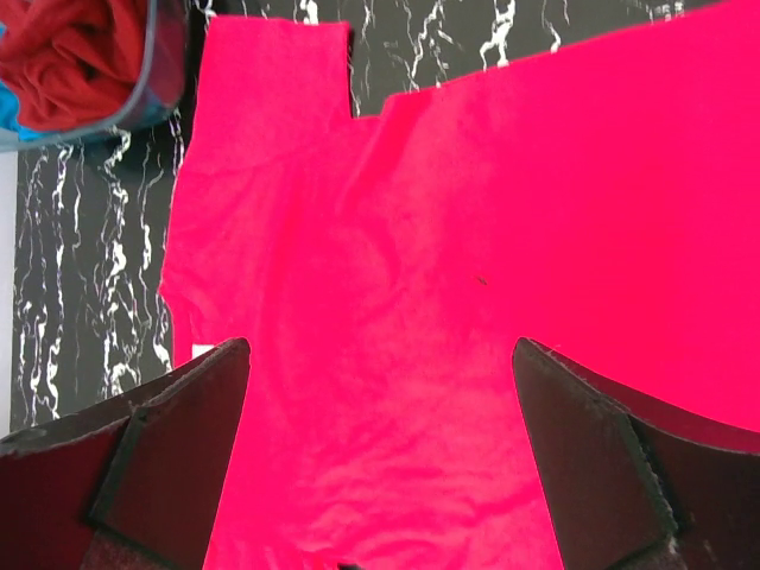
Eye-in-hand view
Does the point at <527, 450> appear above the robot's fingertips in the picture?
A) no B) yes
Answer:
A)
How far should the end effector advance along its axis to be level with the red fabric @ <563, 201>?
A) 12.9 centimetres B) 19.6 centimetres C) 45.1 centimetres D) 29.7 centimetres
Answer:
B)
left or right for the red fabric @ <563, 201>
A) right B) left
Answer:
A)
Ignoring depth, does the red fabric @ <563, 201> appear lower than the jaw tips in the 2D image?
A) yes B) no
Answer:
B)
